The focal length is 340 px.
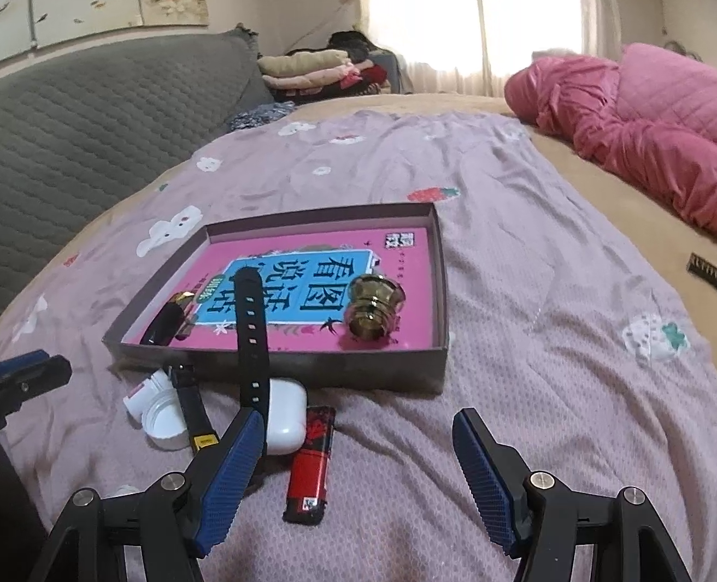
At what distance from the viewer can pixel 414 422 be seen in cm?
19.5

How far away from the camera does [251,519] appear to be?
0.153 meters

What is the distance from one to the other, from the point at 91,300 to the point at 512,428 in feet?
1.714

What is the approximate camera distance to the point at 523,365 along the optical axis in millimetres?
206

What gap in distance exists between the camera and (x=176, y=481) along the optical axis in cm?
6.5

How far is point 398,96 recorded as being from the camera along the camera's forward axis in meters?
1.500

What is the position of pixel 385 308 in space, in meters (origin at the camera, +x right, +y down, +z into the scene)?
(0.018, 0.012, 0.226)

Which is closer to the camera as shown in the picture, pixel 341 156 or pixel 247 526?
pixel 247 526

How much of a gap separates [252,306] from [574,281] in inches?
10.94

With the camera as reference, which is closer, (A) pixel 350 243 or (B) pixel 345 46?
(A) pixel 350 243

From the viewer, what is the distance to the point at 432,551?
13.0cm

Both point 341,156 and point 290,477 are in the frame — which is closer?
point 290,477

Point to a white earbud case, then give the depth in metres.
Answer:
(288, 415), 0.188 metres

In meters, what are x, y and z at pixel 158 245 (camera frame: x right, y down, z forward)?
(-0.318, -0.080, 0.469)

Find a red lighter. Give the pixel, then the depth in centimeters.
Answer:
(312, 458), 18.0 centimeters

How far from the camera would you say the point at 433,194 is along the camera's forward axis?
0.468 meters

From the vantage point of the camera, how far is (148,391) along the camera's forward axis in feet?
0.733

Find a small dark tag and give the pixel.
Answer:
(714, 275)

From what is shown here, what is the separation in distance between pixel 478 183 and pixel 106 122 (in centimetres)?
102.9

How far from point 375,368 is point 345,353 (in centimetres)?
2.1
